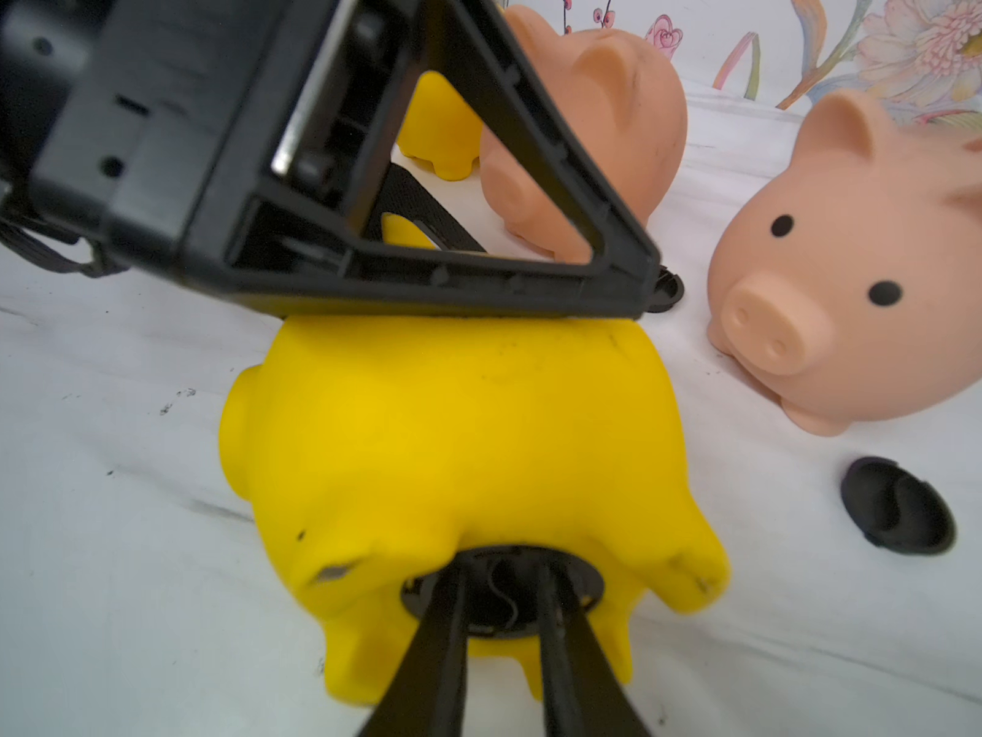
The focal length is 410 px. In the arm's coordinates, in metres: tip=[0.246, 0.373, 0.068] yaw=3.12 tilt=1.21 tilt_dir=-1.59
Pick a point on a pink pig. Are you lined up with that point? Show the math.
Pink pig: pixel (881, 274)
Spot straight below the gripper: (503, 588)
Offset right in the image ~ 0.117 m
Offset up in the image ~ 0.078 m
Image right, in the arm's axes = (cos(yaw), sin(yaw)) = (cos(3.12), sin(3.12)) = (-1.000, 0.022)
Image up, in the arm's axes = (-sin(yaw), cos(yaw)) = (-0.022, -1.000)
Move = offset right * image right + offset up * image up = 0.117 * (-1.000, 0.022) + 0.078 * (-0.022, -1.000) = (-0.119, -0.075) m
Goal = tip + move = (0.246, 0.373) + (-0.119, -0.075) = (0.127, 0.298) m
Distance to move = sqrt((-0.119)**2 + (-0.075)**2) = 0.141 m
Lined up (within 0.02 m)? 0.141 >= 0.02, so no
